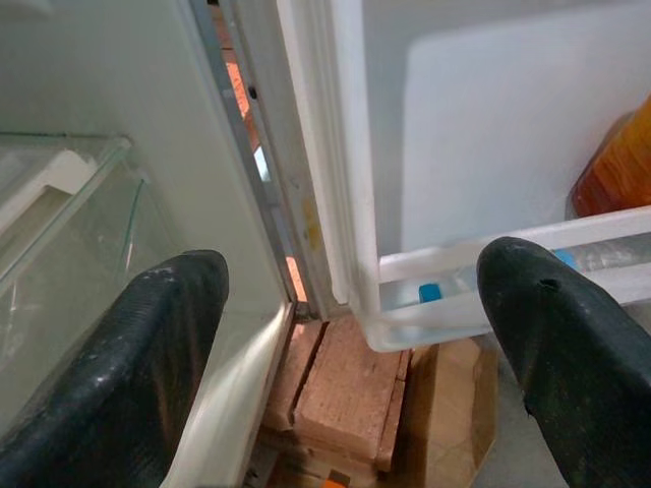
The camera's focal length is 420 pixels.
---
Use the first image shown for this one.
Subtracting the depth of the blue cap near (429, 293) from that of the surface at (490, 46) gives -0.06 metres.
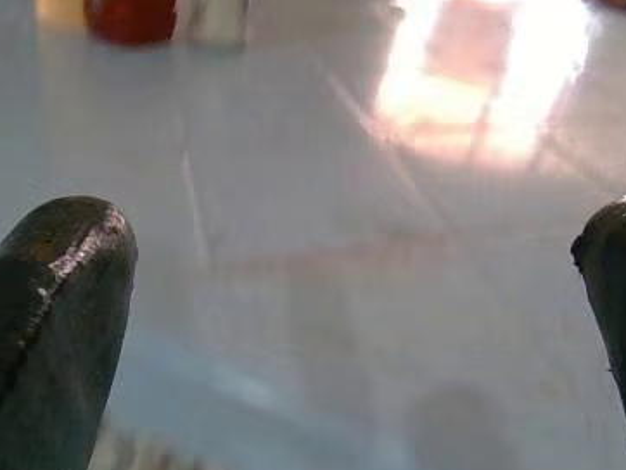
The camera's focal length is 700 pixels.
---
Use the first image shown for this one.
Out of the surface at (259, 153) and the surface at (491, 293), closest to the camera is the surface at (491, 293).
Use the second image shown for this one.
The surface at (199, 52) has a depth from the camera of 0.46 metres.
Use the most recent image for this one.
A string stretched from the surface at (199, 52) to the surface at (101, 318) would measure 0.40 metres.
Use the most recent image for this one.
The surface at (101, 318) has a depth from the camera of 0.09 metres.
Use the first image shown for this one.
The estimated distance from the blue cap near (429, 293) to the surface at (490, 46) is 0.18 metres.
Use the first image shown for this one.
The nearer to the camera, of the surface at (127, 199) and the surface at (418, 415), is the surface at (127, 199).
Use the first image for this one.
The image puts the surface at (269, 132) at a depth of 0.29 metres.
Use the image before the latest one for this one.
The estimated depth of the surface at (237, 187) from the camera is 0.34 metres.
